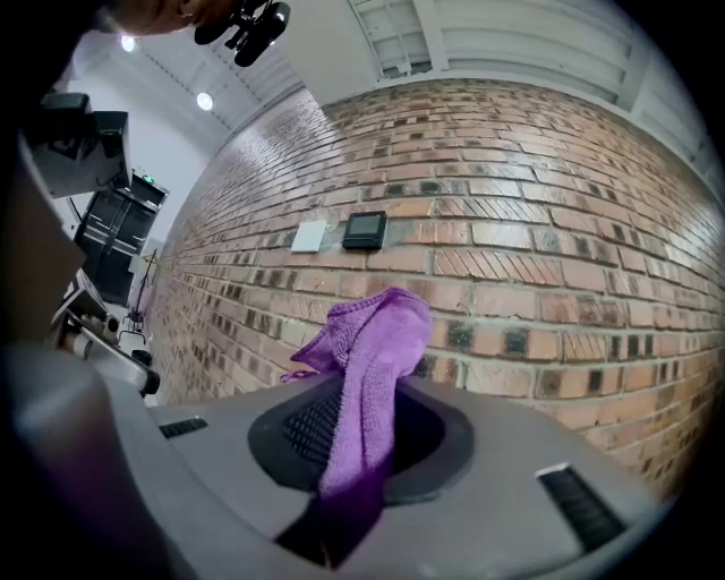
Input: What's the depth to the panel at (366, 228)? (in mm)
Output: about 355 millimetres
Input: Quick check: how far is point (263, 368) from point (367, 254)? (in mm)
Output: about 383 millimetres
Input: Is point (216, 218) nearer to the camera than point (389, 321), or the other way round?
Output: point (389, 321)
